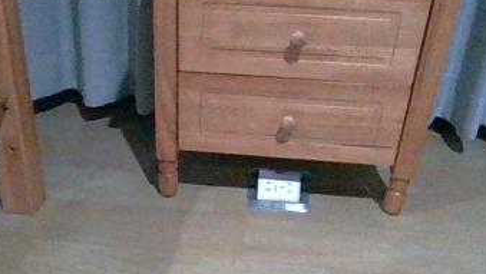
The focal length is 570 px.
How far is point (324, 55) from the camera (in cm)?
87.4
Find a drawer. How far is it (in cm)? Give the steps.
Position in the image: (264, 29)
Edge pixels: (179, 22), (421, 40)
Size in pixels = sqrt((421 - 179)^2 + (40 - 22)^2) = 243 px
Actual size ≈ 36.4 cm
Depth = focal length * actual size / size in pixels = 570 * 36.4 / 243 = 85.4 cm
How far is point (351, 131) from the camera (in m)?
0.928
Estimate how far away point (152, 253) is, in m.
0.947
